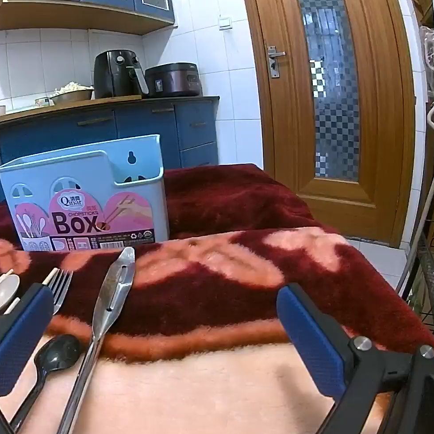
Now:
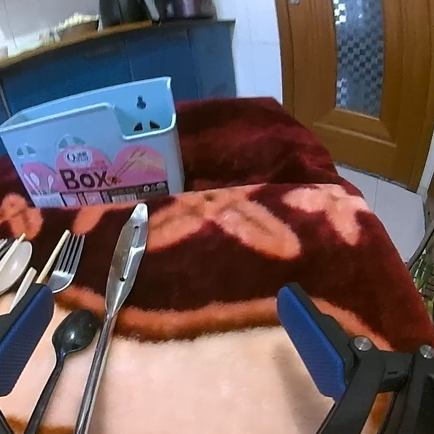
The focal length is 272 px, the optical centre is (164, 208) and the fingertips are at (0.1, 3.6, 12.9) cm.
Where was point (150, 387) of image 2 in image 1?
[137, 405]
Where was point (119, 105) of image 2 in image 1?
[112, 158]
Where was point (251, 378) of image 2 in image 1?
[246, 392]
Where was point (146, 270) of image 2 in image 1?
[133, 302]
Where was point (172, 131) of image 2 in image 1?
[160, 181]
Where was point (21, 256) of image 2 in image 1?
[7, 287]
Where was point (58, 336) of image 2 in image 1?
[40, 357]
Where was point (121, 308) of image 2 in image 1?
[108, 334]
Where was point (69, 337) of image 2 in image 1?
[52, 359]
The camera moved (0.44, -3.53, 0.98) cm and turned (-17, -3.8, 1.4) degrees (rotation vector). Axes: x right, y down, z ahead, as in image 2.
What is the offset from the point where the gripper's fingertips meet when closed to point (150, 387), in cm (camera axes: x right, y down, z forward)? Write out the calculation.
Match in image 1: (137, 405)
Lens distortion: large, but it has little effect on this depth
With the camera's turn undone = (137, 405) rotated by (17, 3.8, -1.4) degrees = (161, 301)
Shift in y = 301 − 387 = -86 px
Pixels from centre = 301 − 208 = 93 px
Depth = (focal length × move down − pixels from centre × move ahead) ÷ shift = (272 × (-3.53) − 93 × 0.98) ÷ (-86) = (-960.16 − 91.14) ÷ (-86) = -1051.3 ÷ (-86) = 12.2 cm
Right of the camera ≈ -0.7 cm
Down from the camera ≈ 9.5 cm
Offset = (right, down, depth) − fingertips = (-0.7, 9.5, 12.2) − (0.1, 3.6, 12.9) = (-0.8, 5.9, -0.7) cm
If I closed now, would that point be between the fingertips? no
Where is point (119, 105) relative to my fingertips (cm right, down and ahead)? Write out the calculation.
Match in image 1: (112, 158)
Lens distortion: too large to triangulate
Depth by eye ≈ 28.1 cm
Right of the camera ≈ -4.9 cm
Down from the camera ≈ -11.3 cm
Offset = (right, down, depth) − fingertips = (-4.9, -11.3, 28.1) − (0.1, 3.6, 12.9) = (-5.0, -14.9, 15.2) cm
If I closed now, would that point be between the fingertips? no
